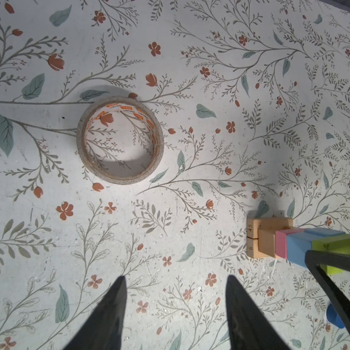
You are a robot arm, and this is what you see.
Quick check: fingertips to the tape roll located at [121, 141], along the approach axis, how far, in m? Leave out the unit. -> 0.165
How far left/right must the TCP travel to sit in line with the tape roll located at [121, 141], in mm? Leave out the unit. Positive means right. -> -62
